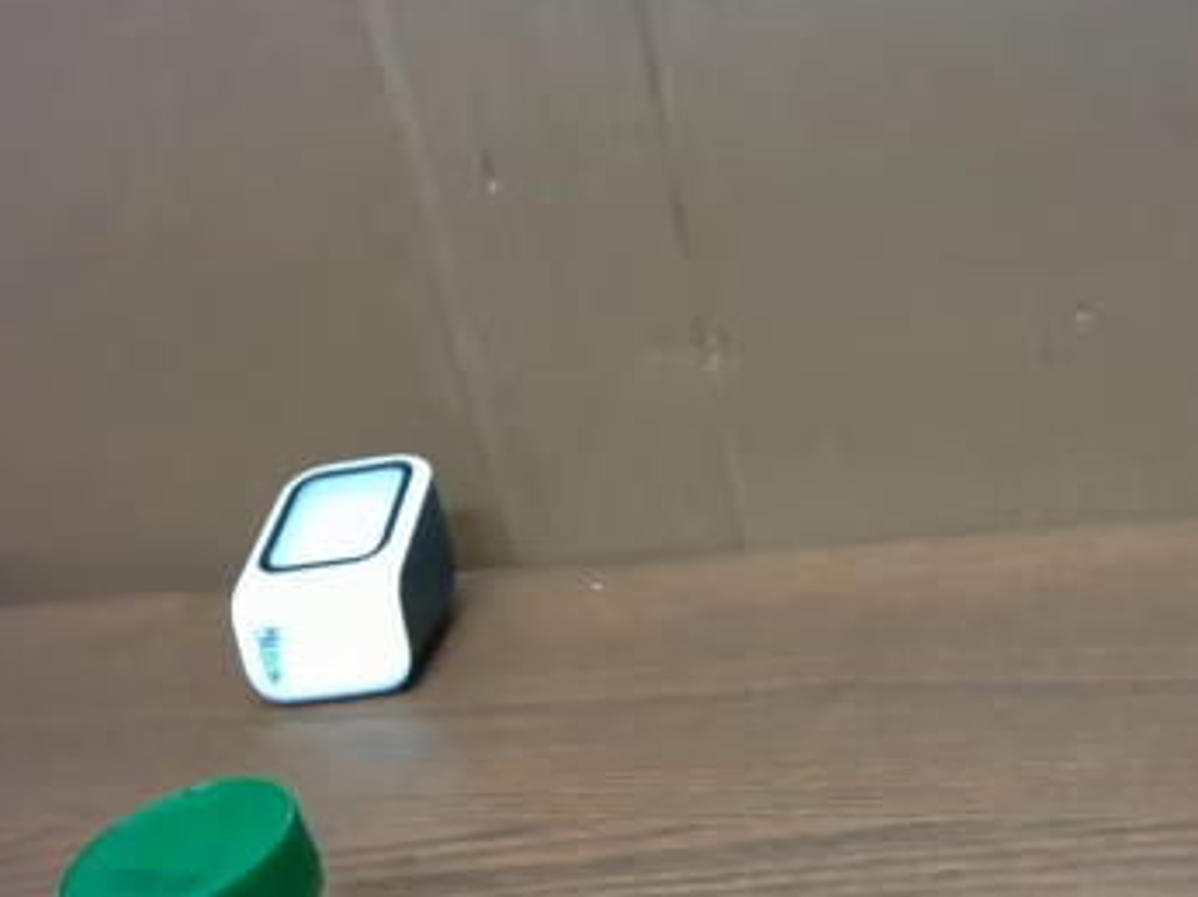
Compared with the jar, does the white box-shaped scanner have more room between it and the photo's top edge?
no

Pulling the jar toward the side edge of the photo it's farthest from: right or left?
right

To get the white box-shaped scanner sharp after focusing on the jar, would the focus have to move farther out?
yes

